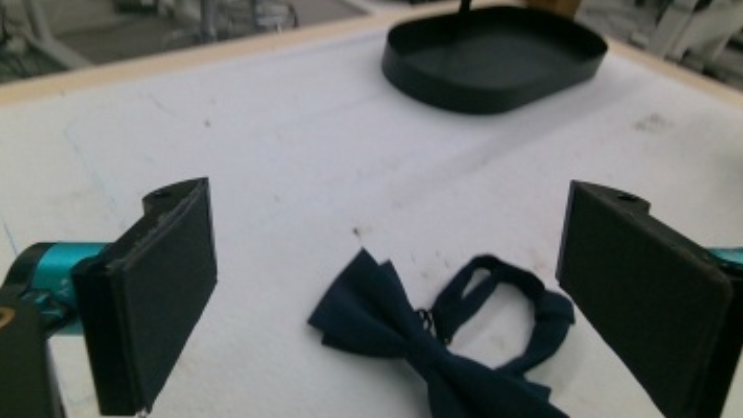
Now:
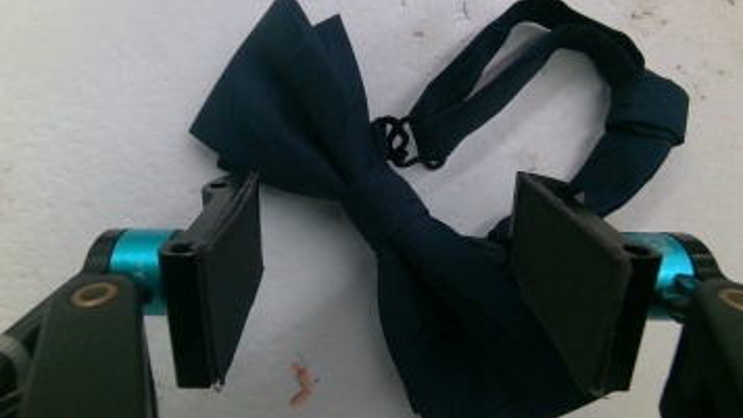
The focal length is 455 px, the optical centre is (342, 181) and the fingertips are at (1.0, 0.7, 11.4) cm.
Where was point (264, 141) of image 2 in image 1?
[356, 322]
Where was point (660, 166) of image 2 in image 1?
[569, 337]
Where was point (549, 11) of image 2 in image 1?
[491, 262]
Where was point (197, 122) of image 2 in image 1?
[313, 316]
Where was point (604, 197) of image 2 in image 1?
[542, 349]
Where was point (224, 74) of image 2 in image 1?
[329, 290]
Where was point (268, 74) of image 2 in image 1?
[355, 288]
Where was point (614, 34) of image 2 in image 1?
[527, 272]
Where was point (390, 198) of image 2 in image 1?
[431, 347]
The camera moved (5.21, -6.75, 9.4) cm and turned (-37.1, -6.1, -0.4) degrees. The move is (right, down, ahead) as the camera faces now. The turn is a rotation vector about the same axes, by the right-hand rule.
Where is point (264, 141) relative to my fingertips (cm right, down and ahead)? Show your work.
In image 1: (356, 322)
Lens distortion: small
Corrected for the turn = (356, 322) rotated by (37.1, 6.1, 0.4) degrees = (407, 16)
Parallax in x = 407 - 264 = 143 px
Pixels from centre = 407 - 342 = 65 px
Depth = (focal length * move right - pixels from centre * move ahead) / parallax = (455 * 5.21 - 65 * 9.4) / 143 = (2370.55 - 611) / 143 = 1759.55 / 143 = 12.3 cm
Right of the camera = (x - centre x) * depth / focal length = (264 - 342) * 12.3 / 455 = -2.1 cm
Down from the camera = (y - centre y) * depth / focal length = (141 - 181) * 12.3 / 455 = -1.1 cm
From the fingertips = (right, down, depth) - fingertips = (-2.1, -1.1, 12.3) - (1.0, 0.7, 11.4) = (-3.1, -1.8, 0.9) cm
Between the fingers? maybe
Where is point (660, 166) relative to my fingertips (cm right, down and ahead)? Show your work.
In image 1: (569, 337)
Lens distortion: small
Corrected for the turn = (569, 337) rotated by (37.1, 6.1, 0.4) degrees = (632, 33)
Parallax in y = 33 - 166 = -133 px
Pixels from centre = 33 - 181 = -148 px
Depth = (focal length * move down - pixels from centre * move ahead) / parallax = (455 * (-6.75) - (-148) * 9.4) / (-133) = (-3071.25 - (-1391.2)) / (-133) = -1680.05 / (-133) = 12.6 cm
Right of the camera = (x - centre x) * depth / focal length = (660 - 342) * 12.6 / 455 = 8.8 cm
Down from the camera = (y - centre y) * depth / focal length = (166 - 181) * 12.6 / 455 = -0.4 cm
From the fingertips = (right, down, depth) - fingertips = (8.8, -0.4, 12.6) - (1.0, 0.7, 11.4) = (7.8, -1.1, 1.2) cm
Between the fingers? no
